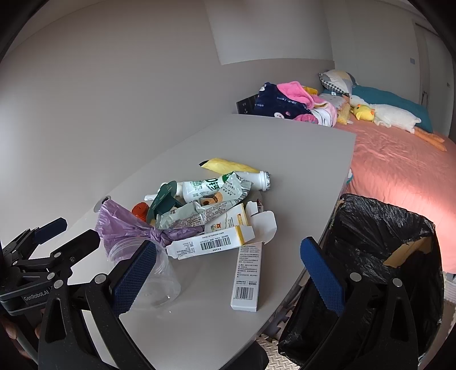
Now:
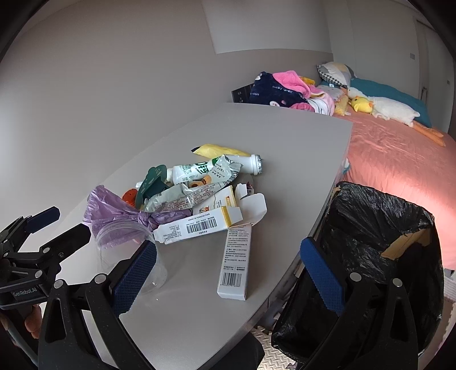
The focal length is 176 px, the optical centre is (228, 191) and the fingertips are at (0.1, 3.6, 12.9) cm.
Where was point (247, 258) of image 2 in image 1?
[258, 273]
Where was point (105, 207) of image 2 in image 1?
[116, 222]
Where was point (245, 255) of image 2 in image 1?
[256, 270]
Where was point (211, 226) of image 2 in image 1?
[224, 244]
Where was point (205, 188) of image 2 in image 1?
[217, 206]
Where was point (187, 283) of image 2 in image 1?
[200, 297]
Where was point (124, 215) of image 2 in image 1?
[136, 230]
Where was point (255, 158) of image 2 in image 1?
[263, 175]
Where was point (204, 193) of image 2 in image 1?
[216, 211]
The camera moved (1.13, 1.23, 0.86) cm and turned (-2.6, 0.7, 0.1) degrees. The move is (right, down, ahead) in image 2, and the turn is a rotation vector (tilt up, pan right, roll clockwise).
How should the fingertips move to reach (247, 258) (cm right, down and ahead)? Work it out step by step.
Same point in image 1: (258, 273)
Lens distortion: small
Corrected for the turn = (258, 273) rotated by (2.6, -0.7, -0.1) degrees = (255, 263)
Shift in x = 255 - 247 = 8 px, too small to triangulate
Depth by eye ≈ 16.9 cm
Right of the camera ≈ 2.0 cm
Down from the camera ≈ 6.7 cm
From the fingertips = (right, down, depth) - fingertips = (2.0, 6.7, 16.9) - (0.1, 3.6, 12.9) = (1.9, 3.1, 4.0) cm
Is that point where the fingertips would close? no
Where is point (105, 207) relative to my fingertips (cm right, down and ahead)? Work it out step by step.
Same point in image 1: (116, 222)
Lens distortion: too large to triangulate
Depth by eye ≈ 20.3 cm
Right of the camera ≈ -17.4 cm
Down from the camera ≈ 2.3 cm
From the fingertips = (right, down, depth) - fingertips = (-17.4, 2.3, 20.3) - (0.1, 3.6, 12.9) = (-17.5, -1.3, 7.4) cm
Is that point where the fingertips would close? no
